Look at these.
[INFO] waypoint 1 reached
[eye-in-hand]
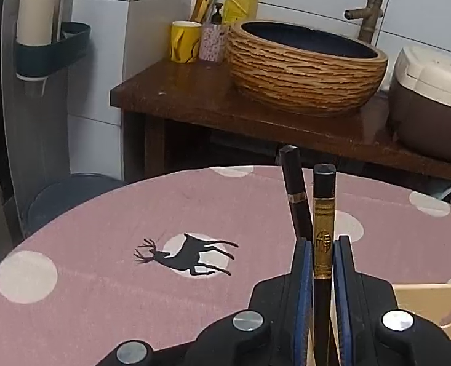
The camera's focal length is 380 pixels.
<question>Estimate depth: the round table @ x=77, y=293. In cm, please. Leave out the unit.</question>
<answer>33.7</answer>
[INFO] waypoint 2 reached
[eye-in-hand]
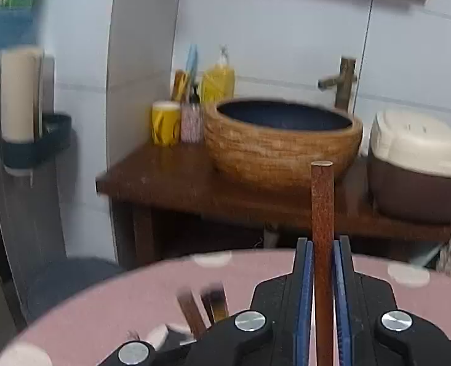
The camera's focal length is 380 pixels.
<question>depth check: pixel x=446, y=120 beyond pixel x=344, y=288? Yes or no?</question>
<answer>Yes</answer>
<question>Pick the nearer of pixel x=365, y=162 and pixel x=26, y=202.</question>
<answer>pixel x=26, y=202</answer>
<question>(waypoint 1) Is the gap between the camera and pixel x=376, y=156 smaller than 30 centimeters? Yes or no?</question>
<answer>No</answer>
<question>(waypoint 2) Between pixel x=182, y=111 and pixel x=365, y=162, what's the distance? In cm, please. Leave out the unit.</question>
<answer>54.2</answer>
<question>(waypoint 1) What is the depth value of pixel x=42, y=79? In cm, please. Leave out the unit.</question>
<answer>64.6</answer>
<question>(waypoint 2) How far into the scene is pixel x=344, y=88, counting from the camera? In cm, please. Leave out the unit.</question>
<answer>99.8</answer>
